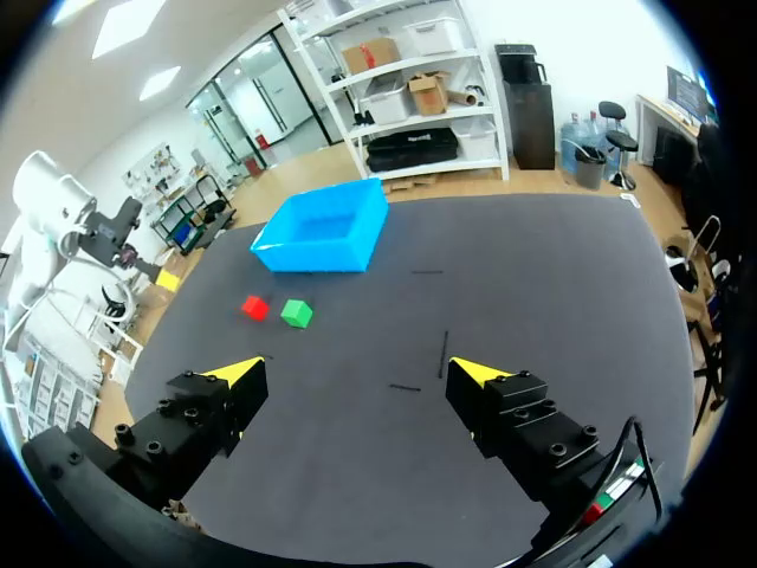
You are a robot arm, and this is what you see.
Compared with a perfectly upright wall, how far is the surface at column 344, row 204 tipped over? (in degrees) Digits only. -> 5
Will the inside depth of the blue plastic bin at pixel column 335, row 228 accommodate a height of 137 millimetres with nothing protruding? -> no
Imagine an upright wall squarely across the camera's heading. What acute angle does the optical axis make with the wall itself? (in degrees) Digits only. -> 43
